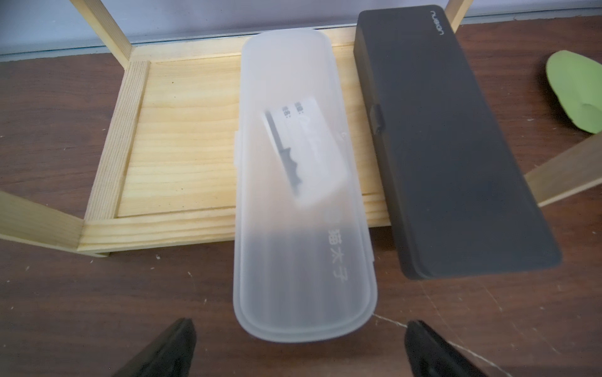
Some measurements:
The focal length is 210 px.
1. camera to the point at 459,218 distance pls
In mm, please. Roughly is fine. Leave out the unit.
113
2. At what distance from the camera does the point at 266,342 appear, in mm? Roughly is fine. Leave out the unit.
135
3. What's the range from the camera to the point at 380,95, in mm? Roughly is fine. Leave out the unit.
147
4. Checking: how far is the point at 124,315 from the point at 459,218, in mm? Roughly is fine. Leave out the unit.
216
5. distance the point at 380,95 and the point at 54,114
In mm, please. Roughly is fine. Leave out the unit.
305
